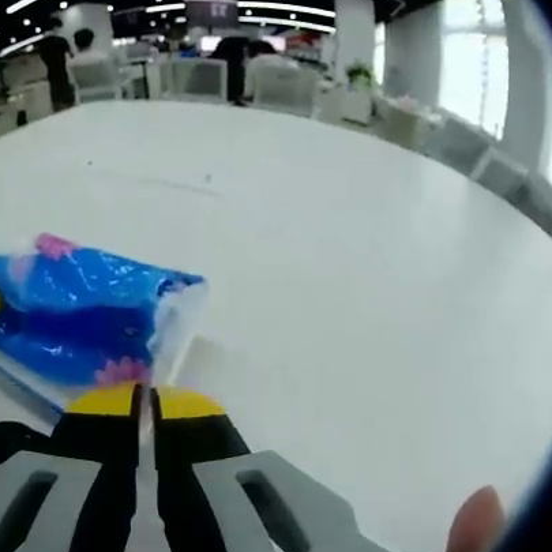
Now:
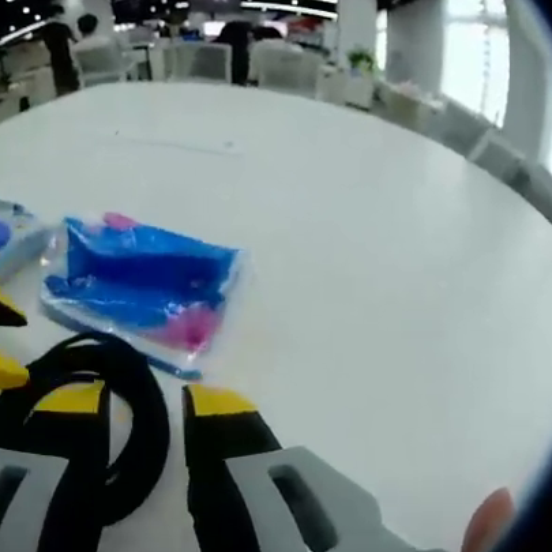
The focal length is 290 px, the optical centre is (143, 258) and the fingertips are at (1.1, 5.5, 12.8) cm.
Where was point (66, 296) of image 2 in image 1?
out of view
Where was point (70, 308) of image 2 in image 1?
out of view
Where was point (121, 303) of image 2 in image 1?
[52, 349]
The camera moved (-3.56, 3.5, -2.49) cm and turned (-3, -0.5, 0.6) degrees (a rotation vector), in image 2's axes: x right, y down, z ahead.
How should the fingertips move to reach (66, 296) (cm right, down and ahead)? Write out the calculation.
Match in image 1: out of view, so can't triangulate
Depth by eye ≈ 19.8 cm
Right of the camera ≈ -5.5 cm
Down from the camera ≈ 2.7 cm
Offset = (right, down, depth) − fingertips = (-5.5, 2.7, 19.8) − (1.1, 5.5, 12.8) = (-6.6, -2.8, 7.0) cm
Between the fingers? no
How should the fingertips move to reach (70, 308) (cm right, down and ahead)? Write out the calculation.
Match in image 1: out of view, so can't triangulate
Depth by eye ≈ 19.4 cm
Right of the camera ≈ -5.1 cm
Down from the camera ≈ 3.5 cm
Offset = (right, down, depth) − fingertips = (-5.1, 3.5, 19.4) − (1.1, 5.5, 12.8) = (-6.2, -2.0, 6.6) cm
Between the fingers? no
